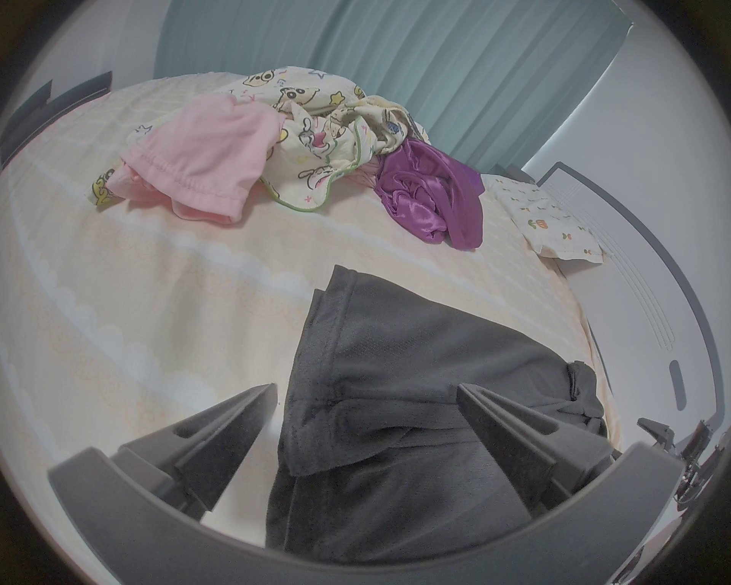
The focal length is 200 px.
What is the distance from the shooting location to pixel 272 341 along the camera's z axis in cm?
10.0

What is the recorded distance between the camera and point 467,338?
143 millimetres

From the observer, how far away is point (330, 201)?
18.8cm

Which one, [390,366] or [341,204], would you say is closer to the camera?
[390,366]

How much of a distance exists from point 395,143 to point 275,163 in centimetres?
14.5

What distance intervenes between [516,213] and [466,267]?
648 millimetres

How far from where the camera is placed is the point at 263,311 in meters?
0.106

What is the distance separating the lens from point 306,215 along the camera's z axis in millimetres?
163

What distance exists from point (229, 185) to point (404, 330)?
154 mm

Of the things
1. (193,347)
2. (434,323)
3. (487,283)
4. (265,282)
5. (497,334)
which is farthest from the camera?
(487,283)

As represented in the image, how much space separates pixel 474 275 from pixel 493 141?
5.023 feet

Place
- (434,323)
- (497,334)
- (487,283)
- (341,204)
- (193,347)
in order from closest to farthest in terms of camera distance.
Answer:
(193,347) → (434,323) → (497,334) → (341,204) → (487,283)

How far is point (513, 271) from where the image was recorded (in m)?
0.333

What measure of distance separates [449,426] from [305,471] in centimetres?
8.1

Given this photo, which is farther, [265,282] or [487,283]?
[487,283]

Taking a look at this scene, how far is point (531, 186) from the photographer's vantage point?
2.735 ft

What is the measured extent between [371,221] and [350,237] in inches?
1.69

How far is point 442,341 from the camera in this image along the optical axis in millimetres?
128

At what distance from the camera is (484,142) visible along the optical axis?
3.456 ft

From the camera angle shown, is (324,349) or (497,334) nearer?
(324,349)

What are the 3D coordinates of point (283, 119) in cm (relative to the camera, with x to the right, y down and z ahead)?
(-7.2, -15.3, 13.2)

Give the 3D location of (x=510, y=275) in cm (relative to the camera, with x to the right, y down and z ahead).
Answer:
(26.6, -3.2, 31.2)

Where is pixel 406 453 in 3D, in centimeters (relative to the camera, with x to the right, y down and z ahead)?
(2.1, 8.0, 8.1)
